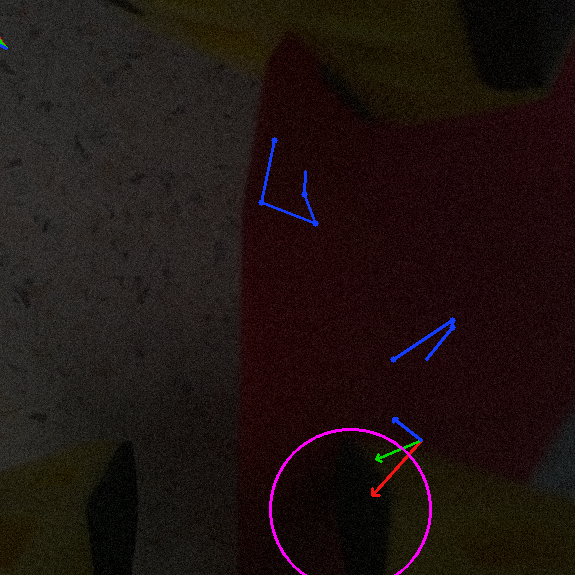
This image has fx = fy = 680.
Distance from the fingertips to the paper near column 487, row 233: 6.0 cm.
